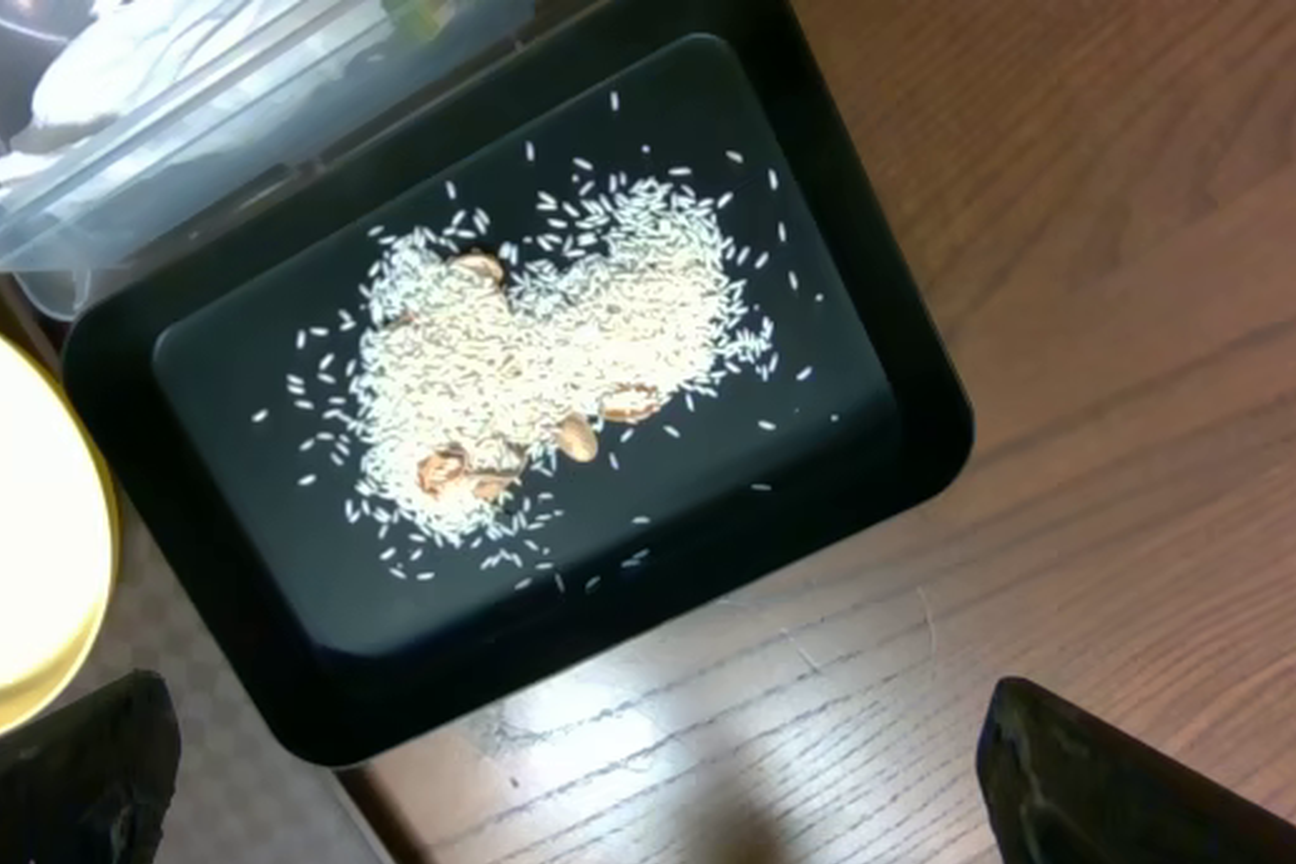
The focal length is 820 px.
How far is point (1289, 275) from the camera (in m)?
0.289
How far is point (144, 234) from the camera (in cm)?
29.9
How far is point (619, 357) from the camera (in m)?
0.304
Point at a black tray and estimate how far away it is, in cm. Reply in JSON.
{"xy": [370, 654], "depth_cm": 33.3}
